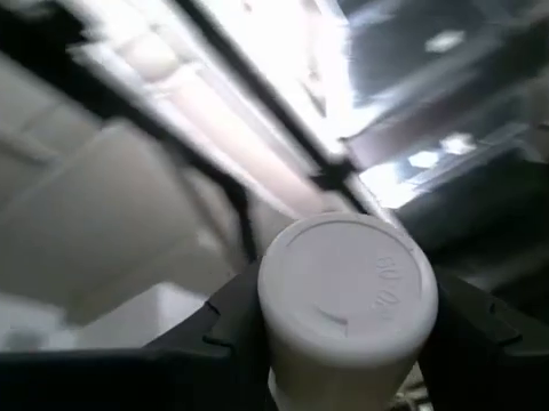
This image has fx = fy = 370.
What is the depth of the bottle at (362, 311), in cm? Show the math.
Actual size: about 3.6 cm
Edges: (262, 311), (437, 311)
Size in pixels = 437 - 262 = 175 px
Depth = focal length * actual size / size in pixels = 370 * 3.6 / 175 = 7.6 cm
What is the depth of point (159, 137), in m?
0.66
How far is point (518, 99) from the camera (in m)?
3.38
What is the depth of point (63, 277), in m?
3.38
